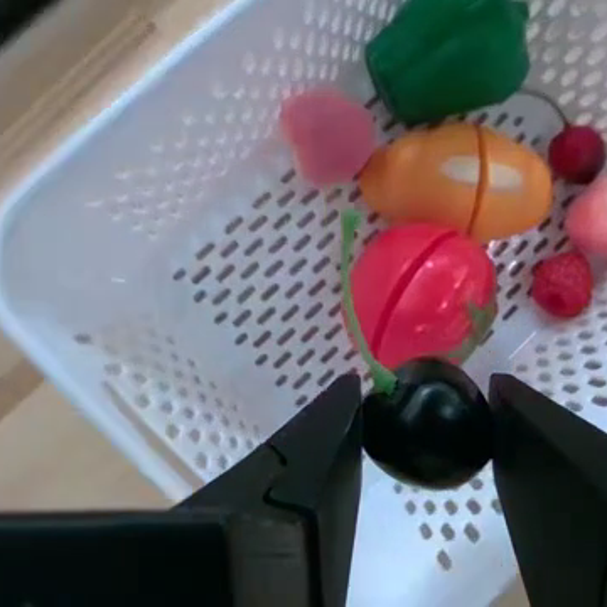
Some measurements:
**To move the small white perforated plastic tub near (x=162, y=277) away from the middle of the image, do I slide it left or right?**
Left.

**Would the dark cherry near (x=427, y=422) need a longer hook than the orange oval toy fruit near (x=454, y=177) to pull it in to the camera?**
No.

